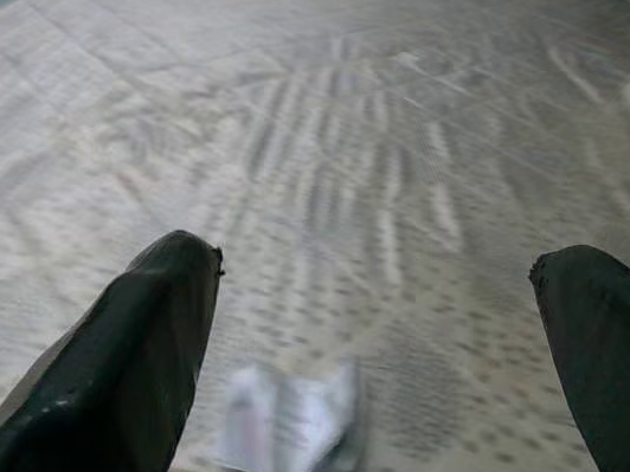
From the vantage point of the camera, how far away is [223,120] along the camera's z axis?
0.56 meters

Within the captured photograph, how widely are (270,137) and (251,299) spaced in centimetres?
23.3

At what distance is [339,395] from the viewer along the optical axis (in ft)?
1.03

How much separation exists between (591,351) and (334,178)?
0.42 meters

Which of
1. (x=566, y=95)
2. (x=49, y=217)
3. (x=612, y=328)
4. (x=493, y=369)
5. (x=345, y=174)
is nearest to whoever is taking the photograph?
(x=612, y=328)

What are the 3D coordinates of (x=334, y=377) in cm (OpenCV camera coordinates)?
(1.3, 9.5, 32.4)

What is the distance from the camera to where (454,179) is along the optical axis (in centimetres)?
50.8

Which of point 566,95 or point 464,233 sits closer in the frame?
point 464,233

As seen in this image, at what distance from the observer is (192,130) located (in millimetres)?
542

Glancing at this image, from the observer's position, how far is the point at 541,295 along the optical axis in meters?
0.10

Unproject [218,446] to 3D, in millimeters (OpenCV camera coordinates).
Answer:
(-56, 122, 284)

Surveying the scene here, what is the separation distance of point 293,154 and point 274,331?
23.1 centimetres

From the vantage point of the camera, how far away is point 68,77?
614 millimetres

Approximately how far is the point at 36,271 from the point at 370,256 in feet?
0.86

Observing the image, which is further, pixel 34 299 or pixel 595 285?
pixel 34 299

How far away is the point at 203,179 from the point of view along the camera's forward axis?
1.569 feet

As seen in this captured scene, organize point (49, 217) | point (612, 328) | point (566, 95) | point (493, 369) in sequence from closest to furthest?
point (612, 328) → point (493, 369) → point (49, 217) → point (566, 95)

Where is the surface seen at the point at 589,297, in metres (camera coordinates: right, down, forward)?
(0.046, 0.010, 0.080)

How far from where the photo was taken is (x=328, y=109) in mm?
597

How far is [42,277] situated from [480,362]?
0.33m

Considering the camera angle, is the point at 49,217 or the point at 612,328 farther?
the point at 49,217

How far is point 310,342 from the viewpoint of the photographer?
34.5 cm
